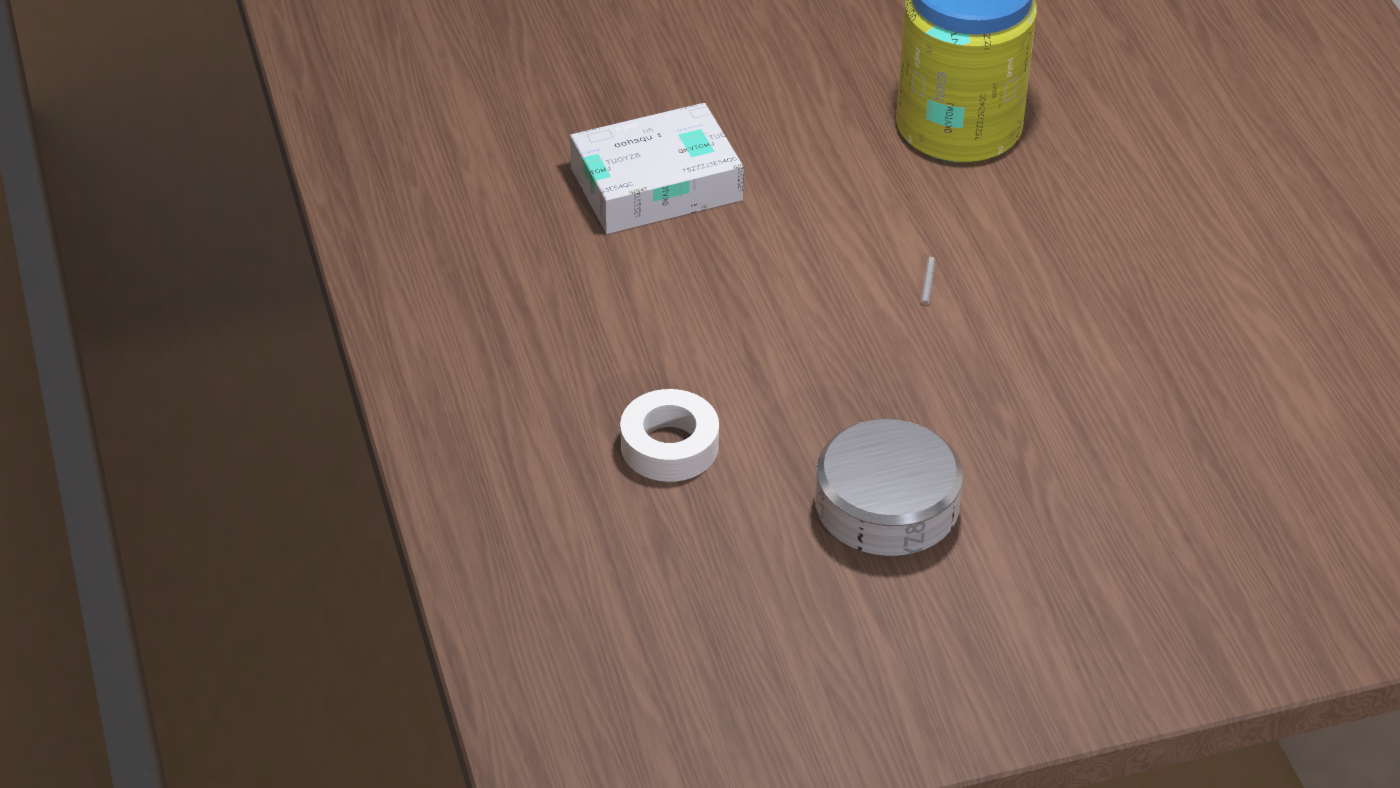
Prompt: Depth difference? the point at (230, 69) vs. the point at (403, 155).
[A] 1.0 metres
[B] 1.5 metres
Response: [B]

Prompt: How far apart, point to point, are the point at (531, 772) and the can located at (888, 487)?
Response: 0.3 metres

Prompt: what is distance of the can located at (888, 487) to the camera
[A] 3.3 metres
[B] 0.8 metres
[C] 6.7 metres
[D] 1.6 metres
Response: [D]

